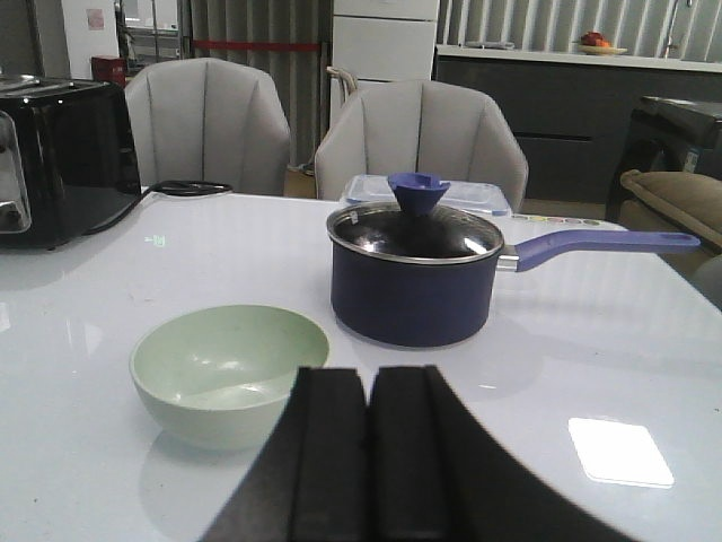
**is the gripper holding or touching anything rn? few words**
nothing, it's empty

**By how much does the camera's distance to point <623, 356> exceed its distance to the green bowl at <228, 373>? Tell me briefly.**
Roughly 2.9 inches.

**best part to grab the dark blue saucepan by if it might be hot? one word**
handle

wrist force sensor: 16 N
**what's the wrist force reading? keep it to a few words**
16 N

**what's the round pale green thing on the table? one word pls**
bowl

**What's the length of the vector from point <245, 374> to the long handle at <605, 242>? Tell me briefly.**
I'd say 13.6 inches.

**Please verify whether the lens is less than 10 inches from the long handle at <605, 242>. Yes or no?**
No.

